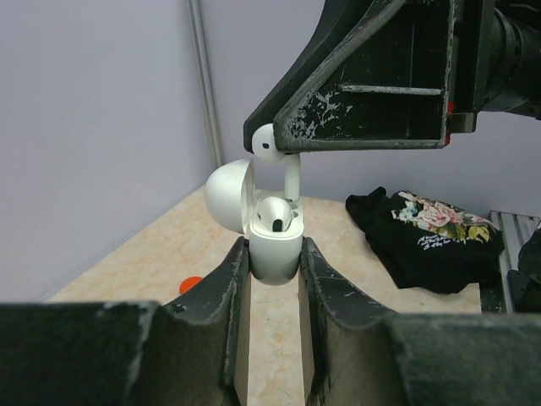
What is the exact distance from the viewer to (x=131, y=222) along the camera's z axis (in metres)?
0.761

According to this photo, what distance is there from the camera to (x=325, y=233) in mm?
719

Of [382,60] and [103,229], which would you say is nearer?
[382,60]

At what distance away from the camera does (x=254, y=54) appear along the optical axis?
2.649 ft

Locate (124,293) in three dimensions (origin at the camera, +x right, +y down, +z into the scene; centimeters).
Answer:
(-27.3, 16.4, 59.7)

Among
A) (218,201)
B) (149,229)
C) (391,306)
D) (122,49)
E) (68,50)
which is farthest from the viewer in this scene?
(149,229)

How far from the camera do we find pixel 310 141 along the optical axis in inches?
4.86

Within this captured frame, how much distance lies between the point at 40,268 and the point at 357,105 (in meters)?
0.667

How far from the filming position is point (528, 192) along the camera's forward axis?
2.271 ft

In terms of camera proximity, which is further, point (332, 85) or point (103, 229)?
point (103, 229)

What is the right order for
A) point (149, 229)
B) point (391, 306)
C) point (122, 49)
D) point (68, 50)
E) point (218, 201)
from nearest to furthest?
1. point (218, 201)
2. point (391, 306)
3. point (68, 50)
4. point (122, 49)
5. point (149, 229)

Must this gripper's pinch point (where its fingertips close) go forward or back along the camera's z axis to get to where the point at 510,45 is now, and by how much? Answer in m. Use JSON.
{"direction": "forward", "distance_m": 0.025}

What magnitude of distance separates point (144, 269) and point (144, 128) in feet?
1.048

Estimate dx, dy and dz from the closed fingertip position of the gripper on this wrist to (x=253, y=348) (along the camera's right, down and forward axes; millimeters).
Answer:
(-33, 193, 330)

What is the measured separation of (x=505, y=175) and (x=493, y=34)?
25.85 inches

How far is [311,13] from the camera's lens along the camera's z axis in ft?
2.324

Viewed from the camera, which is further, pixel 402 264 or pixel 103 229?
pixel 103 229

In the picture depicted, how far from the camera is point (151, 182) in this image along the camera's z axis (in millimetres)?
798

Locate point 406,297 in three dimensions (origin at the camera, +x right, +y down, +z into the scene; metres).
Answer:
(0.218, 0.155, 0.544)

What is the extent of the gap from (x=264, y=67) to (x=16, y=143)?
53.9cm

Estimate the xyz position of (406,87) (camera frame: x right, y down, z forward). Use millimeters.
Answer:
(58, -51, 145)

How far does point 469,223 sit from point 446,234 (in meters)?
0.051

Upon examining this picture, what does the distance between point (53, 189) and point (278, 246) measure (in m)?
0.621

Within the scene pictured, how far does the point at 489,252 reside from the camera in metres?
0.546

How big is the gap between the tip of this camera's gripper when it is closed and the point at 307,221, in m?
0.624

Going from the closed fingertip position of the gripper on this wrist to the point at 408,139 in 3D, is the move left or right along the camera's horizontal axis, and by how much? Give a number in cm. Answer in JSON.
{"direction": "right", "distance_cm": 5.6}

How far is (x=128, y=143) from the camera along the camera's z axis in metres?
0.721
